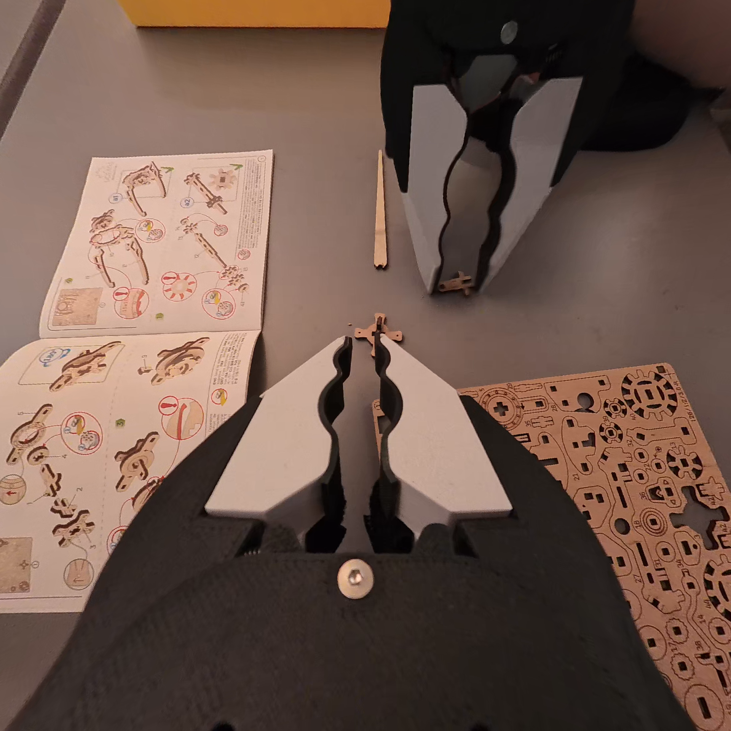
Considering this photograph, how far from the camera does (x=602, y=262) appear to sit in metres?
0.207

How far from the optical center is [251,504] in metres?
0.066

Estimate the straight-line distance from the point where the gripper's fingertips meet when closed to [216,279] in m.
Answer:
0.120

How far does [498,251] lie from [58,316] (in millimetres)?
275

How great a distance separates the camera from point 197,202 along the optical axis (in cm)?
22.6

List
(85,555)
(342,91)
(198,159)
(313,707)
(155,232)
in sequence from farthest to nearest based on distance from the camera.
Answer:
(342,91) → (198,159) → (155,232) → (85,555) → (313,707)

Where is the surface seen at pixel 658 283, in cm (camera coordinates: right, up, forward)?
(19.3, 5.4, 20.1)

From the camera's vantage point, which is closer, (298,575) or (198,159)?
(298,575)

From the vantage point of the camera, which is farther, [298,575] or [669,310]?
[669,310]

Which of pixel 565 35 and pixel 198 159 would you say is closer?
pixel 565 35

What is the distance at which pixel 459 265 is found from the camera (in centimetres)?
20.8

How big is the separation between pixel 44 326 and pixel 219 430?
0.204 metres

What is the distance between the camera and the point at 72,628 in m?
0.149

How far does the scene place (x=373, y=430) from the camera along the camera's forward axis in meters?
0.176

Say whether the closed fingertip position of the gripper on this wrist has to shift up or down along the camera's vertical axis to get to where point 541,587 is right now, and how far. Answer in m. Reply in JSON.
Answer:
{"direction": "down", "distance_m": 0.052}

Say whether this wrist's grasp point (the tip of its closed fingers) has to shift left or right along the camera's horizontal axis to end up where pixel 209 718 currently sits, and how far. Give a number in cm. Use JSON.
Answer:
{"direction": "left", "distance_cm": 1.9}

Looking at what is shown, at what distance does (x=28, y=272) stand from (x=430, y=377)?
28.4 centimetres

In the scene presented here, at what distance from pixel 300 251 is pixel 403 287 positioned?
76 millimetres

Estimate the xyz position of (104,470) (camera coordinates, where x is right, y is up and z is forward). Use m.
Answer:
(-0.135, -0.054, 0.159)

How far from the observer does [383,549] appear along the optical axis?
15.7cm

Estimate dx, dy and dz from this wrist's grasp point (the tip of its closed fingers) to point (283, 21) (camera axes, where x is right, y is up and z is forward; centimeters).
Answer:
(-7.4, 30.1, 12.8)

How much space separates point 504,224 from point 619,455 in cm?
14.0

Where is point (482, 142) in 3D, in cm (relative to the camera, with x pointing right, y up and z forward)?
(9.2, 17.5, 24.1)

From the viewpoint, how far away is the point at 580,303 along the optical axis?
0.198 metres

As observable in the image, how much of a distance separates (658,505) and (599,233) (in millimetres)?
174

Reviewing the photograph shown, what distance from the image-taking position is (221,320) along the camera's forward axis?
0.642 ft

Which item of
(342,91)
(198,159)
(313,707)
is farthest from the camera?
(342,91)
